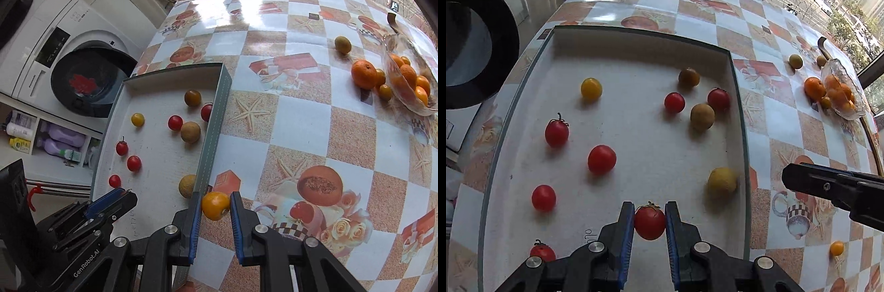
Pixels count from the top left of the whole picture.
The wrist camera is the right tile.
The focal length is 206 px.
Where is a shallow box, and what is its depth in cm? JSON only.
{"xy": [735, 113], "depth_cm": 19.0}
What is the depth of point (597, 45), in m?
0.213
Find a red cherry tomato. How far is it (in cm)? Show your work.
Position in the image: (649, 222)
Opposite edges: (640, 206), (659, 237)
Size in pixels = √((659 - 640)² + (237 - 206)²) = 36 px
Actual size ≈ 2.2 cm
Distance from the camera = focal length × actual size / size in pixels = 206 × 2.2 / 36 = 12.6 cm
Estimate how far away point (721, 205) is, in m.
0.178
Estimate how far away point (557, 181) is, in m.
0.164
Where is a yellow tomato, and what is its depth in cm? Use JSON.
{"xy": [591, 89], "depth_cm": 18.0}
